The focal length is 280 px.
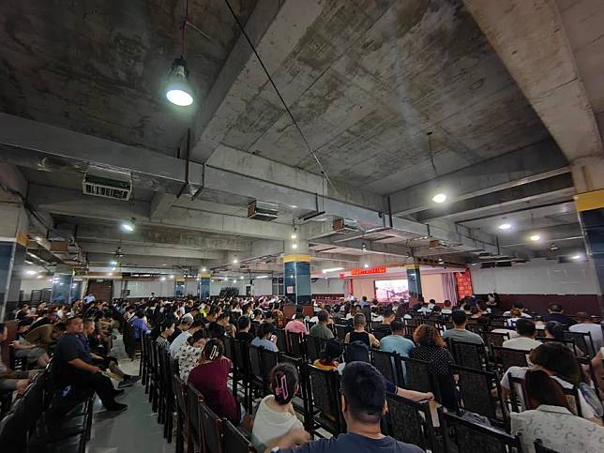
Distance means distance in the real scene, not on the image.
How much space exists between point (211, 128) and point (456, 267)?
788 inches

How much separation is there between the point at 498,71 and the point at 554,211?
7612 millimetres

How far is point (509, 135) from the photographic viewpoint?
4488 mm

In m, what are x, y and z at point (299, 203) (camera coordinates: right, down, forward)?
(-0.04, -0.45, 5.43)

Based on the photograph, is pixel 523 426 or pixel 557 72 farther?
pixel 557 72

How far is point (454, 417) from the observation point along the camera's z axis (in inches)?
62.9

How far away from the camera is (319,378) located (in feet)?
9.09

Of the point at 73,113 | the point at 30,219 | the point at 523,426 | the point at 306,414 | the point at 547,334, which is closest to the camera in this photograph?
the point at 523,426

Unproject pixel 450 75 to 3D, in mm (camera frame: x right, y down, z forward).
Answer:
(1681, -1707, 3197)

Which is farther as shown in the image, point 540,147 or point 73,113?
point 540,147

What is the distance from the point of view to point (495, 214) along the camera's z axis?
8961mm

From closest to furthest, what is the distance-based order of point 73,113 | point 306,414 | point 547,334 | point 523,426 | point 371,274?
point 523,426 → point 306,414 → point 73,113 → point 547,334 → point 371,274

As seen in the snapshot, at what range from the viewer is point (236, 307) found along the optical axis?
1233cm

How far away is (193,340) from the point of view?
3.82 metres

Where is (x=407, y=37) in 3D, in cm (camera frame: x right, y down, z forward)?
(100, -180, 268)

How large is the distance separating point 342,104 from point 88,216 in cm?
641

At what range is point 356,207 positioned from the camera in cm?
654

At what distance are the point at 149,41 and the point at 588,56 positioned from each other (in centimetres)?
444

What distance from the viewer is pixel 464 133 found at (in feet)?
14.4

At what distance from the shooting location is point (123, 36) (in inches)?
104

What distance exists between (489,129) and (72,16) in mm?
5193

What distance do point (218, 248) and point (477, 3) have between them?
1189 cm

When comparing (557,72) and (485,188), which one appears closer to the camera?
(557,72)
